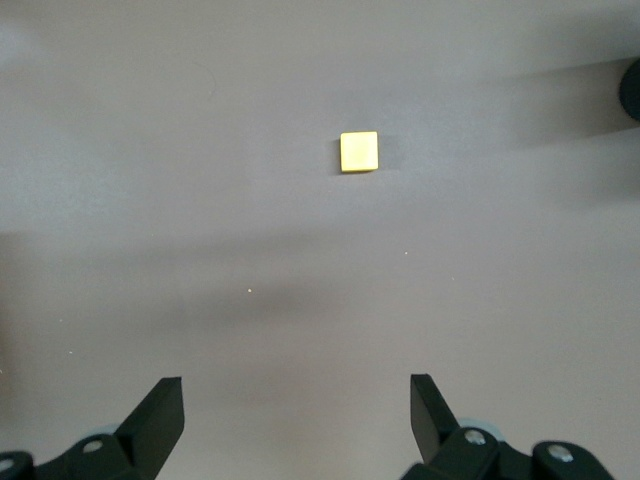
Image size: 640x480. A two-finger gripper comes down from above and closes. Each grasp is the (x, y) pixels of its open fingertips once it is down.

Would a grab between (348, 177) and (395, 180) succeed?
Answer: No

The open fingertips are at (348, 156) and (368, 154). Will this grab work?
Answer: No

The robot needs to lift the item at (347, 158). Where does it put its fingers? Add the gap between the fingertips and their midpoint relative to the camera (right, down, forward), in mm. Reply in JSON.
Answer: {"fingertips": [[334, 154], [381, 153]], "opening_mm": 67, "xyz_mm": [51, -127, 557]}

